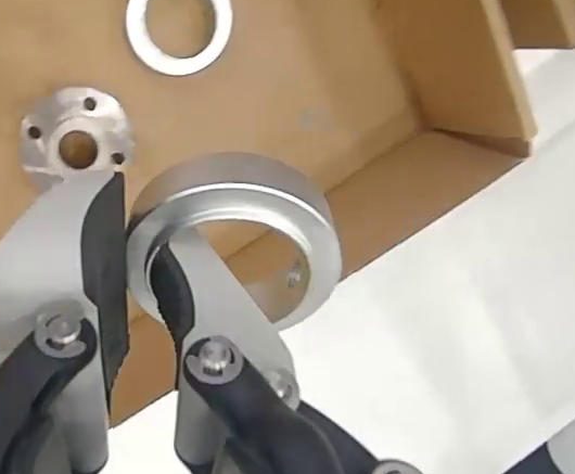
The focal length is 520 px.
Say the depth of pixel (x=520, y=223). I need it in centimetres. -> About 37.0 centimetres.
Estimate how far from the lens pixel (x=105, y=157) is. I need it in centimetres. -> Depth: 22.8 centimetres.
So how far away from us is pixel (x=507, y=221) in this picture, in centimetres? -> That's 36.5 centimetres.
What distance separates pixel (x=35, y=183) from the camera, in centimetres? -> Close to 23.7 centimetres.
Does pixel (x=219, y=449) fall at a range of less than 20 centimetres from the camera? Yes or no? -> Yes.
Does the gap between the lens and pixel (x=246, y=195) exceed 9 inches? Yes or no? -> No.
